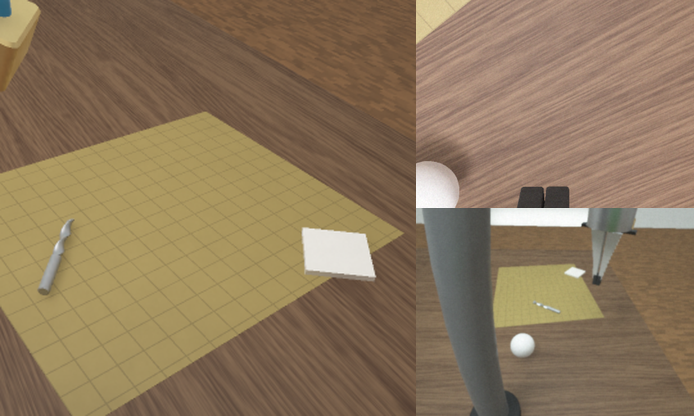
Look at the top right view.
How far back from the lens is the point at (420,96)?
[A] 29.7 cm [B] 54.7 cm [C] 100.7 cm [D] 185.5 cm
[A] 29.7 cm
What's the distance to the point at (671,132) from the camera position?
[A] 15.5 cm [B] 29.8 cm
[B] 29.8 cm
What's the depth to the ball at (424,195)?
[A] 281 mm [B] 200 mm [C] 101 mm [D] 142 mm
[A] 281 mm
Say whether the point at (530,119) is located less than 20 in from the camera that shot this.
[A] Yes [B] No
[A] Yes
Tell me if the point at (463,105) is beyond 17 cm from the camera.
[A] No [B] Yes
[B] Yes
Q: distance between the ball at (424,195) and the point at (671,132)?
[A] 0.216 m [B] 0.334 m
[A] 0.216 m
